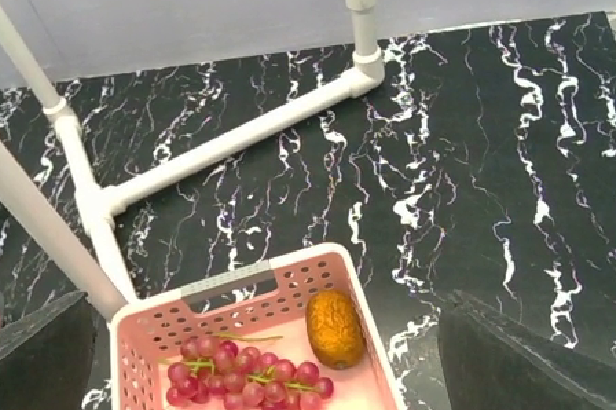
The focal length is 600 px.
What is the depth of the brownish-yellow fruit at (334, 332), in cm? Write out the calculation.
Physical span: about 6.4 cm
Edge pixels: (324, 292), (344, 368)
Apparent span = sqrt((344 - 324)^2 + (368 - 292)^2) = 79 px
Distance = focal length * physical span / apparent span = 600 * 6.4 / 79 = 48.6 cm
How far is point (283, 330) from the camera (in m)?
0.548
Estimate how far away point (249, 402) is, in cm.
48.4
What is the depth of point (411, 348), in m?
0.512
